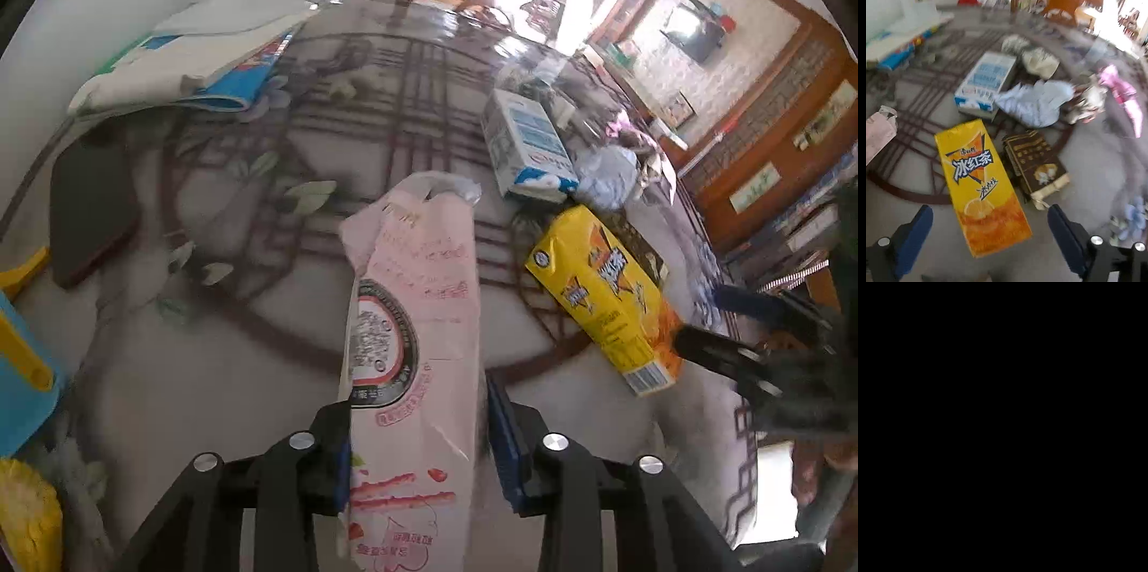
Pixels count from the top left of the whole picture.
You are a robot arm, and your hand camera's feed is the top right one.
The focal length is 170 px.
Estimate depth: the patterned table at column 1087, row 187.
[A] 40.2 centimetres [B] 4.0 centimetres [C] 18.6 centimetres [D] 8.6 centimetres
C
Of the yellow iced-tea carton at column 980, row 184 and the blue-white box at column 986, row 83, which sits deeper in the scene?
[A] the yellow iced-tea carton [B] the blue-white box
B
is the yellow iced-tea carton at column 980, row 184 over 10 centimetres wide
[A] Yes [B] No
B
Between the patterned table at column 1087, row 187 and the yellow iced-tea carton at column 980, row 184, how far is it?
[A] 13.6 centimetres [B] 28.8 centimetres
A
